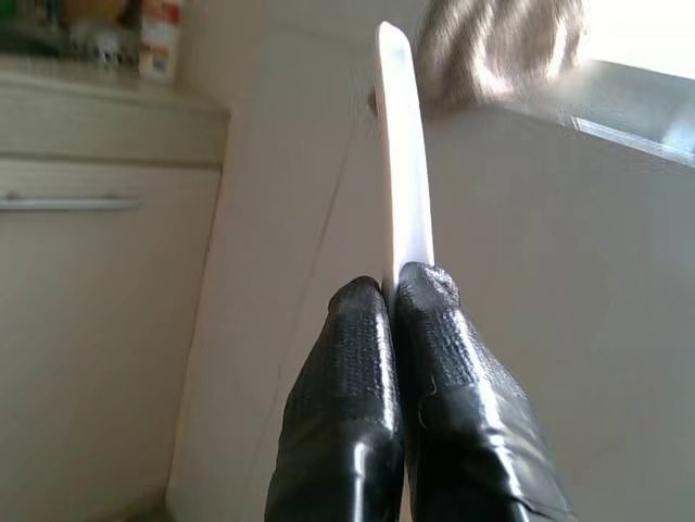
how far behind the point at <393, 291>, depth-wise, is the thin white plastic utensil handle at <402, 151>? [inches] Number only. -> 0.8
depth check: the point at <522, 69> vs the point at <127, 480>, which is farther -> point at <127, 480>
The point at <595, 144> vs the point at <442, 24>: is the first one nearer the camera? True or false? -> True.
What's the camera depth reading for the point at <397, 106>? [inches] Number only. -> 4.2
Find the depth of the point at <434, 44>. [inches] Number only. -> 13.3
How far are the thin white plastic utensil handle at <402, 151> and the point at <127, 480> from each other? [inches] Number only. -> 37.2
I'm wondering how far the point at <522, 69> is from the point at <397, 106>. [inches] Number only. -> 11.4
